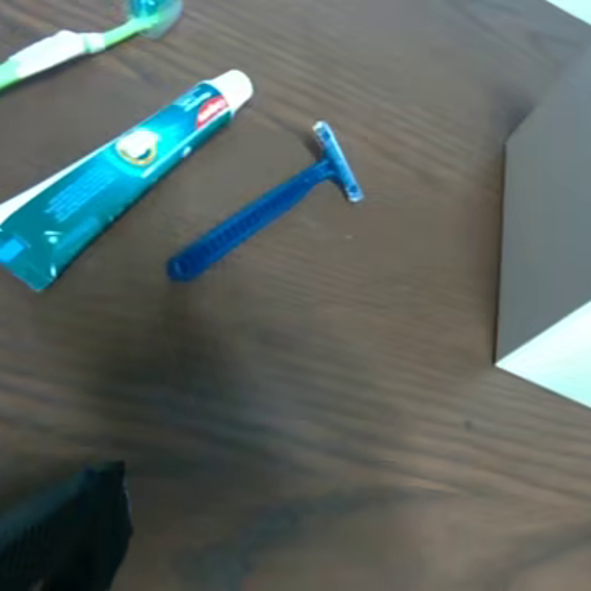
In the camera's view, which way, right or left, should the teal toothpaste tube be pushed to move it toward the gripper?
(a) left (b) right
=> b
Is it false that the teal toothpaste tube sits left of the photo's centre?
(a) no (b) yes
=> a
